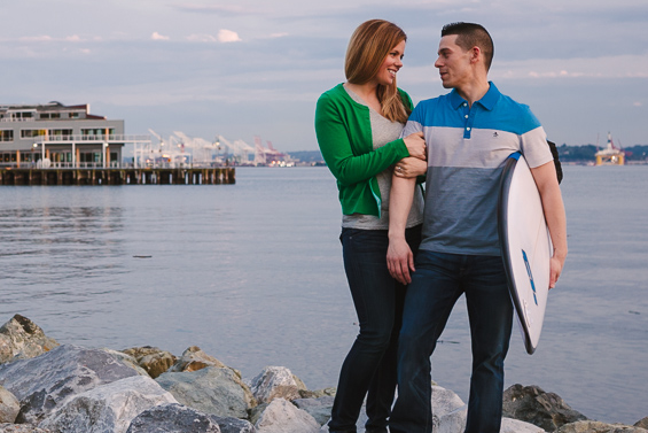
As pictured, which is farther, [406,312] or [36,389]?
[36,389]

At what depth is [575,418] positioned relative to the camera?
7.72m

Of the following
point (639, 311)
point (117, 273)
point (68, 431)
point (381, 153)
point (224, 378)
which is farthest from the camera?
point (117, 273)

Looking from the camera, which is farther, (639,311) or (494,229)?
(639,311)

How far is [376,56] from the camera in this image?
13.5 ft

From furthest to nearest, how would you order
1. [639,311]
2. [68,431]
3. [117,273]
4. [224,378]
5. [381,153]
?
[117,273] > [639,311] > [224,378] > [68,431] > [381,153]

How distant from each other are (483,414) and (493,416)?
53mm

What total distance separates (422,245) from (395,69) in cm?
80

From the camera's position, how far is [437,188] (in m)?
4.23

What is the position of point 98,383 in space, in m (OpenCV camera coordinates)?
(-1.43, 1.06, 5.81)

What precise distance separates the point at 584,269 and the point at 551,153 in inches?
816

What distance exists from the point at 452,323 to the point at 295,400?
892 cm

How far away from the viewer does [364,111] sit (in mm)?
4209

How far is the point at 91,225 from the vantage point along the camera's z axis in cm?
3876

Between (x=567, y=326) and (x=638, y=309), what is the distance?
264cm

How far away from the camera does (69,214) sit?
47.0 metres

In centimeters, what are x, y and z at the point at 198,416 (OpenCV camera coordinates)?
(-64, 102, 472)

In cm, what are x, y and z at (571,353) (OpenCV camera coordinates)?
(356, 196, 1383)

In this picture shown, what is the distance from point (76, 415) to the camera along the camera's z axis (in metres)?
5.19

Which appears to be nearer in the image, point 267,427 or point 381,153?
point 381,153

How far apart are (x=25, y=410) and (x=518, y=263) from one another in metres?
3.11

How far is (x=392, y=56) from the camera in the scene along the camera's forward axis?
4.13m

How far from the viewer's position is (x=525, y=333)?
13.6ft
